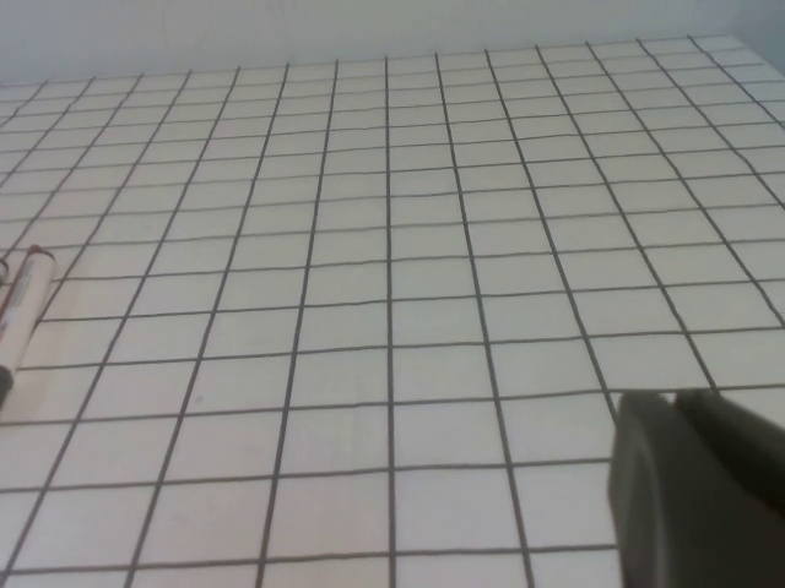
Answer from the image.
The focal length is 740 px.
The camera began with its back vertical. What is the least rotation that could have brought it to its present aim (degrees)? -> 35
